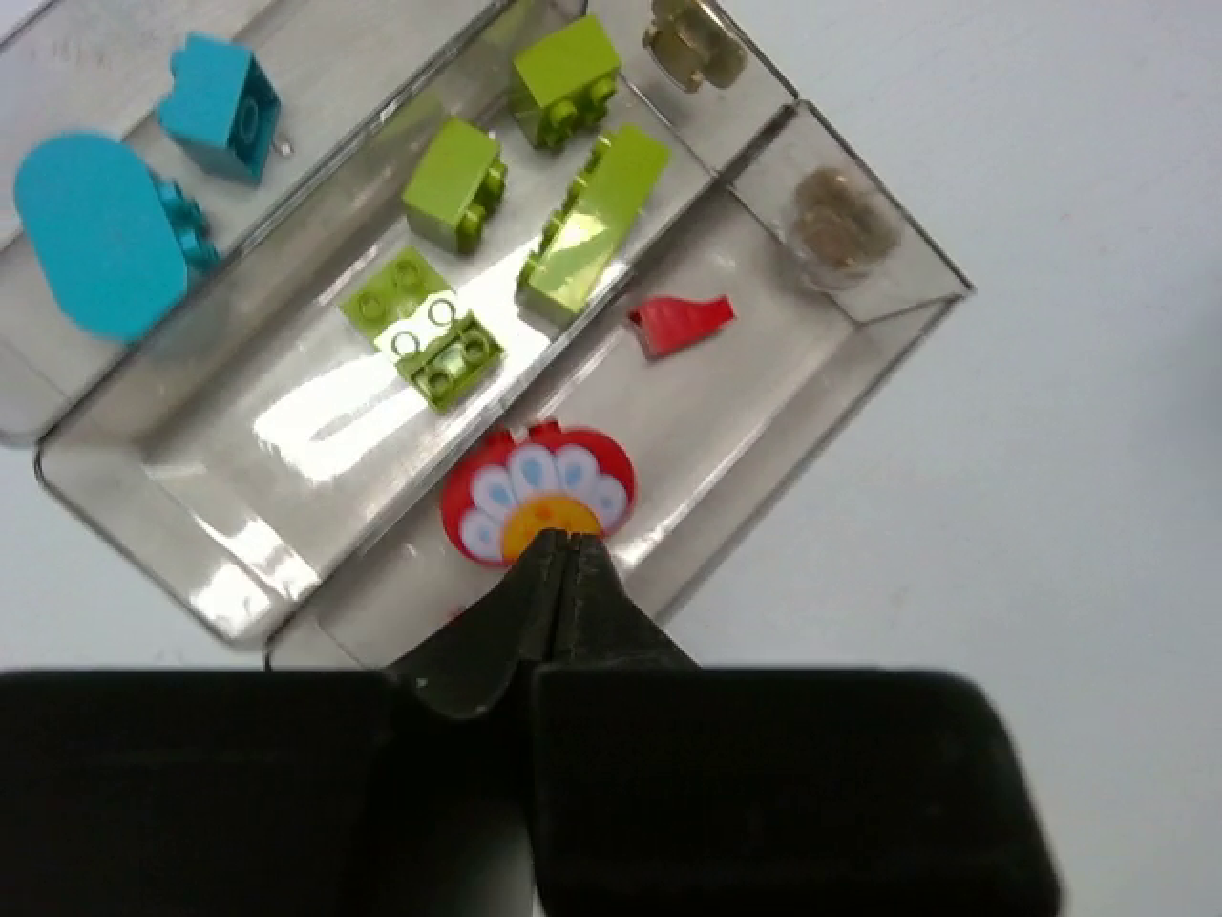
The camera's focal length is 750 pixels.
Question: Check whether the lime-green lego at 562,90 measures more than 2.7 centimetres from side to side.
A. No
B. Yes
Answer: B.

Question: Where along the depth axis is the lime-green lego at 562,90, counting from the camera?
A. 24.0 centimetres
B. 5.6 centimetres
C. 11.6 centimetres
D. 2.7 centimetres
Answer: A.

